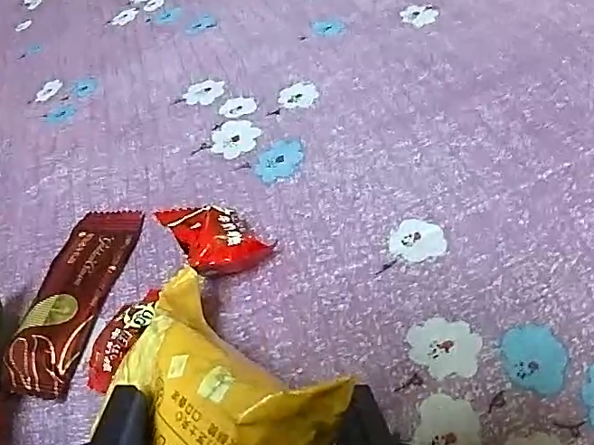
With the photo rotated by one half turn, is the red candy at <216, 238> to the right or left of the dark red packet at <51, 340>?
Left
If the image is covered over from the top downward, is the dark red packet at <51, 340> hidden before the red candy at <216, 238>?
No
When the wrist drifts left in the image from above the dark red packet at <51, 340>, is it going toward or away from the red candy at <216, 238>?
Away from
